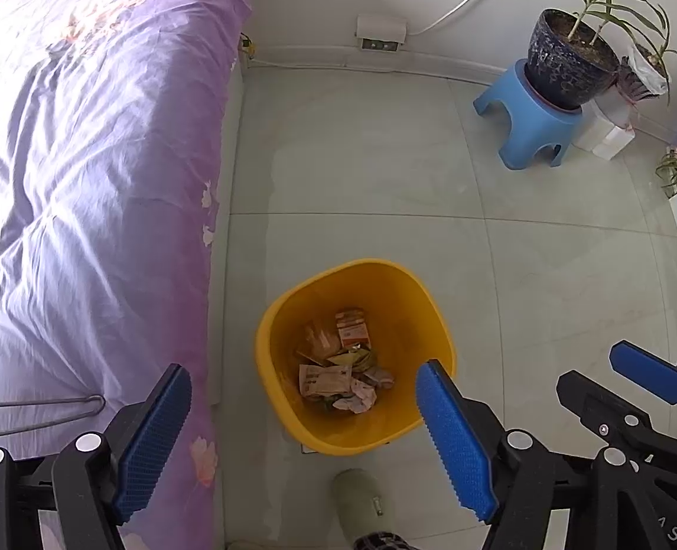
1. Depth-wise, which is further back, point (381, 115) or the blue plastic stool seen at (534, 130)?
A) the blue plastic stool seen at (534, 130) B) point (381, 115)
B)
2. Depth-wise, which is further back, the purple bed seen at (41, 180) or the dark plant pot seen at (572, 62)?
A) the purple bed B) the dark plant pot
B)
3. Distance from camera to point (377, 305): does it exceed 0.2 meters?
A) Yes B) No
A)
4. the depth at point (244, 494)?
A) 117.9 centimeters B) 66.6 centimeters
B)
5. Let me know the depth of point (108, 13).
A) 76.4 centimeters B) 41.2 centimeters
B)
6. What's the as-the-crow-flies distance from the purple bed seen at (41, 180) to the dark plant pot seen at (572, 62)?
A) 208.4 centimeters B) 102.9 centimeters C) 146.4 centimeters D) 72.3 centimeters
B)
